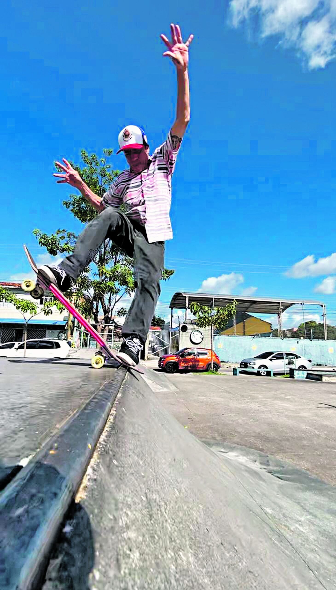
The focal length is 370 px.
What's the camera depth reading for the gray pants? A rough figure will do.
2.3 metres.

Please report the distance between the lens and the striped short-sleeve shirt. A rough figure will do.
2.2 metres.

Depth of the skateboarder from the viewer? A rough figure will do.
2.2 metres.

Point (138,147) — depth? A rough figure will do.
2.3 metres.

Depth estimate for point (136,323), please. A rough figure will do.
2.1 metres.

